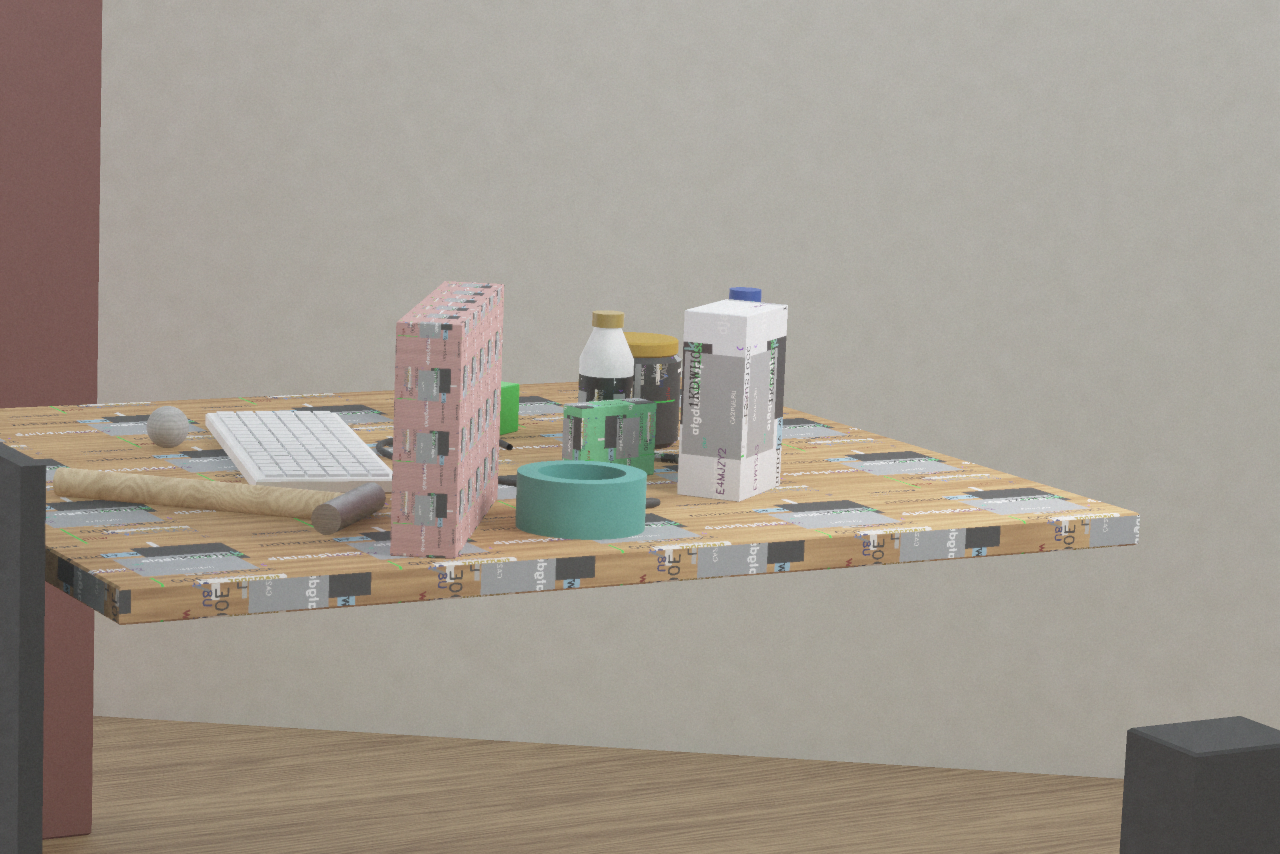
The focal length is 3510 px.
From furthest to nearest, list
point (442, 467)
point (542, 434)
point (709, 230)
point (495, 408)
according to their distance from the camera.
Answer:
point (709, 230) > point (542, 434) > point (495, 408) > point (442, 467)

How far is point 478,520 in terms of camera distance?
2.99 metres

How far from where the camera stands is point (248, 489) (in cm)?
299.6

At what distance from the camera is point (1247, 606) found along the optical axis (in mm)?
5628

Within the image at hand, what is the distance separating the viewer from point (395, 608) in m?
5.76

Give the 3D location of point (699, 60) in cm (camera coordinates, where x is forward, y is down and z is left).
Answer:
(557.1, -58.2, -9.4)

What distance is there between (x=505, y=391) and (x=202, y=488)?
1.683 ft

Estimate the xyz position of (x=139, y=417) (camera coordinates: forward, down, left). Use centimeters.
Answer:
(347.6, -0.9, 49.6)

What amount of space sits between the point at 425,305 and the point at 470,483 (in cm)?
15.3

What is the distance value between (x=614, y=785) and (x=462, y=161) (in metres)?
1.03

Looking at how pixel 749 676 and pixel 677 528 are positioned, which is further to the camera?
pixel 749 676

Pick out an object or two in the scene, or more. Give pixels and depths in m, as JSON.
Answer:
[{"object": "keyboard", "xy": [298, 450], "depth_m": 3.228}, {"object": "hammer", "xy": [225, 496], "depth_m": 2.998}]

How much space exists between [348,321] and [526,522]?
275.5cm

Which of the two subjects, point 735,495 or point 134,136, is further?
point 134,136

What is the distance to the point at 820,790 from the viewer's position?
18.212ft

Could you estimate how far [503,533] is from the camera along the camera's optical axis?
296.7 centimetres

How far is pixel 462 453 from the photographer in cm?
286.4

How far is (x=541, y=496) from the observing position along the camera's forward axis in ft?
9.71
